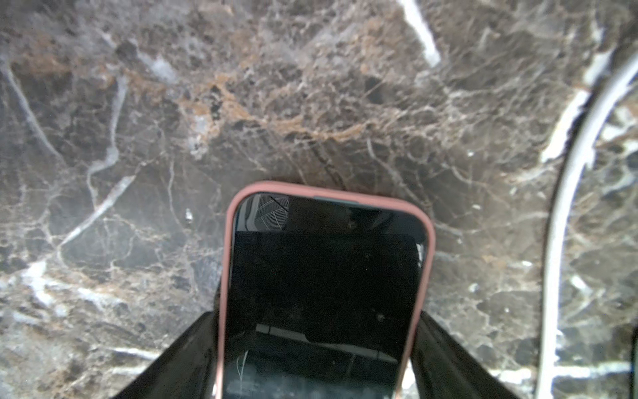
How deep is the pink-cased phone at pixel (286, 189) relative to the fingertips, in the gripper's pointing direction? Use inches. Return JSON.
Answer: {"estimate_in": 0.5}
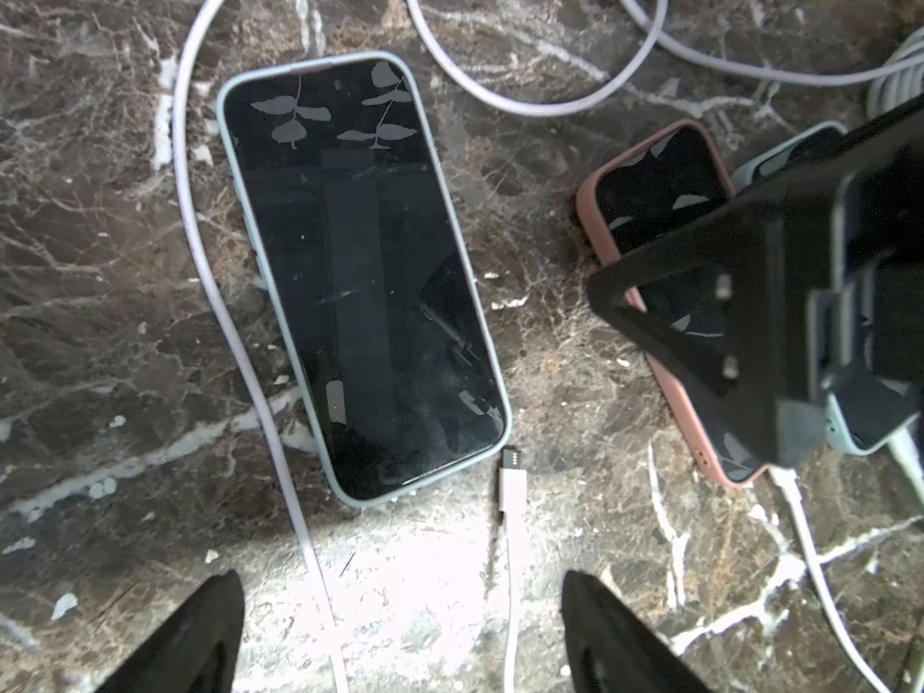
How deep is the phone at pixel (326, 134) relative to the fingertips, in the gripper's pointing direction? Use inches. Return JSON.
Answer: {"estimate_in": 4.4}
